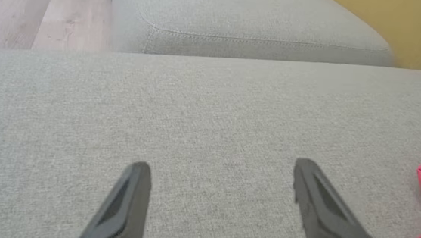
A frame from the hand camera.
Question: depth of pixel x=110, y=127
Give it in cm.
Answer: 29.3 centimetres

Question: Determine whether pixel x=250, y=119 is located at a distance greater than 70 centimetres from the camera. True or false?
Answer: false

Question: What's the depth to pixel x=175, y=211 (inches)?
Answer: 9.1 inches

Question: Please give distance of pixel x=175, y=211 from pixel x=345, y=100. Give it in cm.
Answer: 25.0 centimetres

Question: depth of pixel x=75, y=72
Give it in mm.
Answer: 372 millimetres

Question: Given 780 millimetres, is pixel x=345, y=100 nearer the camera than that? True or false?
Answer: true

